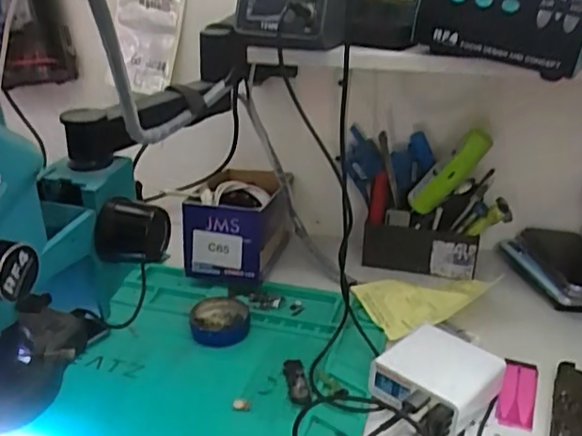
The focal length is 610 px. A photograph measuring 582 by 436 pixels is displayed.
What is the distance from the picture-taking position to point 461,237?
2.420ft

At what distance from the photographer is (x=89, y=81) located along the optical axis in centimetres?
84.3

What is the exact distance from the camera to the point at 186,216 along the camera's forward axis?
707 mm

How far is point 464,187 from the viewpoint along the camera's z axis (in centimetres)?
73.4

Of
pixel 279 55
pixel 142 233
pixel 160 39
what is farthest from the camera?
pixel 160 39

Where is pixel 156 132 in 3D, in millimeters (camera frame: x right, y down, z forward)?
(-117, -75, 535)

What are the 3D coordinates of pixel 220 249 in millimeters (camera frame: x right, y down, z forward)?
(-82, 37, 711)

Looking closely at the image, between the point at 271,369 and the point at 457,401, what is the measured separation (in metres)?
0.175

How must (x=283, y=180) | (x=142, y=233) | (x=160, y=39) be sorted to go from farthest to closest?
(x=160, y=39)
(x=283, y=180)
(x=142, y=233)

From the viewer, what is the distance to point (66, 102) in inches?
35.05

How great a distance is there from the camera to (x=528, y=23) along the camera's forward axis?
534mm

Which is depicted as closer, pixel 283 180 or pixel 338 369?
pixel 338 369

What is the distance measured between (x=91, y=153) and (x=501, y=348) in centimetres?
43.6

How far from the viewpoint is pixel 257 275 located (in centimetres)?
71.5

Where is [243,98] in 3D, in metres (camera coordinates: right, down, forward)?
(-0.053, -0.135, 0.691)

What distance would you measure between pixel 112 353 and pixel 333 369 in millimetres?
220

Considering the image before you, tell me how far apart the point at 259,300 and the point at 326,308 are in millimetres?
76

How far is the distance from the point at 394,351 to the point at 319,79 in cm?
30.5

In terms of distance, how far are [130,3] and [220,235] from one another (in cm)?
39.4

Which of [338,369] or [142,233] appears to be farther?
[338,369]

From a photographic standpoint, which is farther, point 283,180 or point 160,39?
point 160,39

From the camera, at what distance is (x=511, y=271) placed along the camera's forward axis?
0.811 metres

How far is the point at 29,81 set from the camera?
85.7 centimetres
